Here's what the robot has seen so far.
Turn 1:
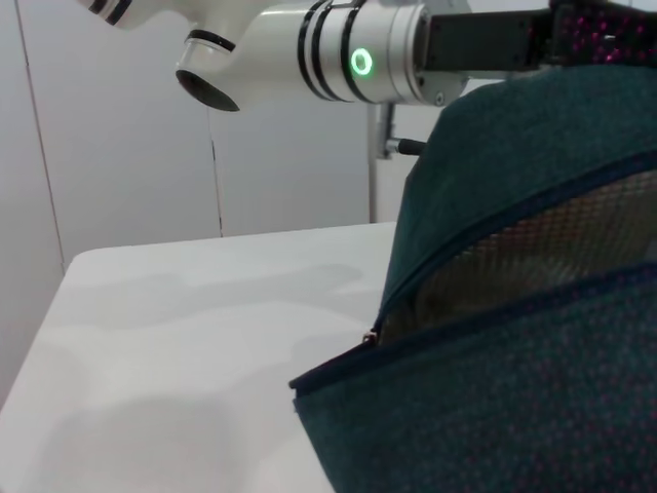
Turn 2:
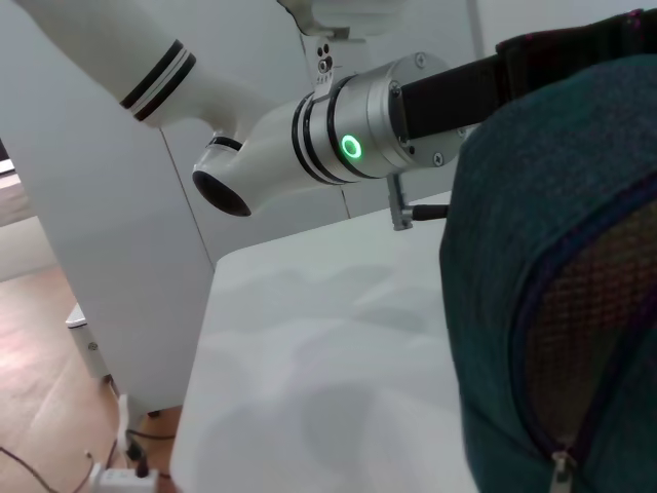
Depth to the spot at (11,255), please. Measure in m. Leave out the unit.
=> 2.79
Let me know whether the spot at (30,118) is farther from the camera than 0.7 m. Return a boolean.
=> true
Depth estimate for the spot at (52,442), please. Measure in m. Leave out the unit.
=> 1.58
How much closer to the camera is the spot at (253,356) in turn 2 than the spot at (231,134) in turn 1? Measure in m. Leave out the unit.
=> 0.88
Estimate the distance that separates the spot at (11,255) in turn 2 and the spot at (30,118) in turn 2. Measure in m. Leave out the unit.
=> 1.68
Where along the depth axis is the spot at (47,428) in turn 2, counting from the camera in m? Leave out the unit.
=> 1.64
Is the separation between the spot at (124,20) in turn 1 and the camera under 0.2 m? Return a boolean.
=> false
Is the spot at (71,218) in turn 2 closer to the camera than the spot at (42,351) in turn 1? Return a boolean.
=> false
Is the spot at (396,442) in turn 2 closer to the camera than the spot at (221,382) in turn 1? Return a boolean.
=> true
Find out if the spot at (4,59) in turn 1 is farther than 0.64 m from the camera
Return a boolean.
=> true
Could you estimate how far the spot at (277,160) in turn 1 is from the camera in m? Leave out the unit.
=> 1.36
